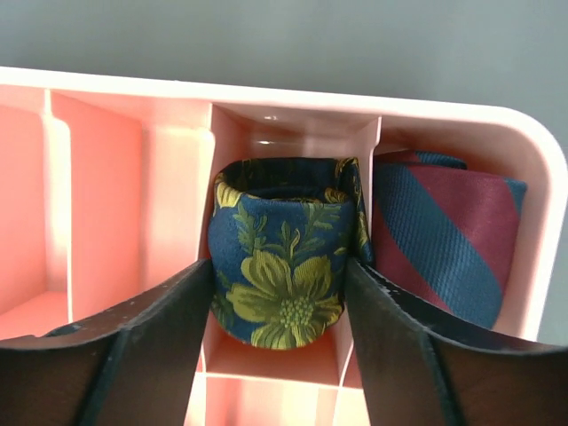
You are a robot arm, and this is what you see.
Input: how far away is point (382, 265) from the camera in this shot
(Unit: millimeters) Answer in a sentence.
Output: From the viewpoint of this photo, point (382, 265) is 131 mm away.
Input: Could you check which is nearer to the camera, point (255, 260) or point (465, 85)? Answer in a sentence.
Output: Between point (465, 85) and point (255, 260), the nearer to the camera turns out to be point (255, 260).
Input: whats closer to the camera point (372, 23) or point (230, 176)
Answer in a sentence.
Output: From the camera's viewpoint, the closer of point (372, 23) and point (230, 176) is point (230, 176).
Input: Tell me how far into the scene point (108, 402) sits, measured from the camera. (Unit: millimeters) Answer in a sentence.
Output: The image puts point (108, 402) at a depth of 64 mm.
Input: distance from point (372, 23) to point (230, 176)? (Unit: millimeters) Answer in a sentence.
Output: Between point (372, 23) and point (230, 176), the distance is 115 mm.
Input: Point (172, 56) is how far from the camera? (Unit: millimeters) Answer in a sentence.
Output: The z-distance from the camera to point (172, 56) is 187 mm.
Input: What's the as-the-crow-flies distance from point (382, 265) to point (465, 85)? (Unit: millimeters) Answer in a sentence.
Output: The actual distance between point (382, 265) and point (465, 85) is close to 121 mm.
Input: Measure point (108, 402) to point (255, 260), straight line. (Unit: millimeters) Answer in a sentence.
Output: Point (255, 260) lies at a distance from point (108, 402) of about 68 mm.
